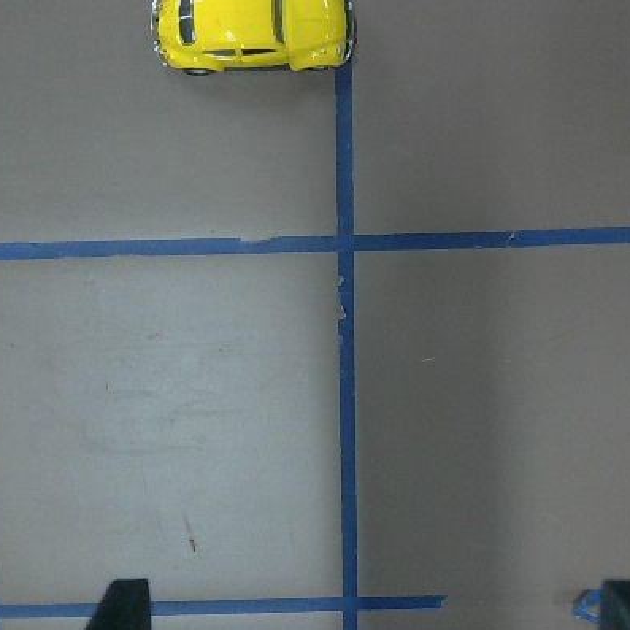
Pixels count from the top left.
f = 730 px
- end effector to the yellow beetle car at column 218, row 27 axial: 26.0 centimeters
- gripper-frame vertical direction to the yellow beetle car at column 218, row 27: Up
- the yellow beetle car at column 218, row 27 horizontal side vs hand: Left
